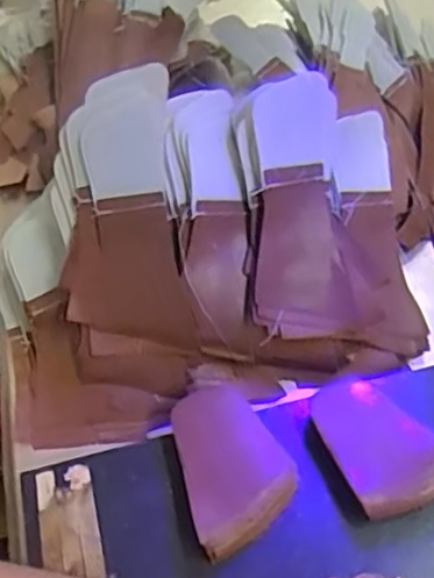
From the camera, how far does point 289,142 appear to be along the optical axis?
44.2 cm

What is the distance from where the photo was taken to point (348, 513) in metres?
0.410

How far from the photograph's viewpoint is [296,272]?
0.446m

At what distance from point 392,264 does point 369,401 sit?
94mm

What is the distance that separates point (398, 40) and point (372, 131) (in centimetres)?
12.1

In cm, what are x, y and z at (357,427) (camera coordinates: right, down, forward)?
(8.1, 7.9, 41.9)

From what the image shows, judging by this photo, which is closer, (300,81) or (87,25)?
(300,81)

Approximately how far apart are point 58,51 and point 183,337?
0.893 feet

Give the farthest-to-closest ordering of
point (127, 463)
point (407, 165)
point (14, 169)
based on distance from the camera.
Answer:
1. point (14, 169)
2. point (407, 165)
3. point (127, 463)

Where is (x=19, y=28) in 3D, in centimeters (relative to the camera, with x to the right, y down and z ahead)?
(-17.3, -22.9, 64.9)

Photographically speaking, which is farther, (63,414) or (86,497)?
(63,414)

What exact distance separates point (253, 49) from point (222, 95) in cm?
17.3

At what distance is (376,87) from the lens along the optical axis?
546 mm

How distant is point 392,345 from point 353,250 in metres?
0.068

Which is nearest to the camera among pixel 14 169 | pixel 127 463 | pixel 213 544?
pixel 213 544

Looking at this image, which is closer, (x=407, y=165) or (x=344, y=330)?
(x=344, y=330)

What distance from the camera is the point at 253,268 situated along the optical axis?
1.466 ft

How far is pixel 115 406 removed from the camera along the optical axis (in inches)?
18.33

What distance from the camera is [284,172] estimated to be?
1.436 feet

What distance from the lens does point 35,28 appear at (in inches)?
23.81

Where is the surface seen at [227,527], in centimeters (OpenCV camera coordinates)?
(0.6, 12.6, 39.4)

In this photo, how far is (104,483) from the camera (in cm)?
42.8

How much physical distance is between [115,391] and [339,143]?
210 millimetres
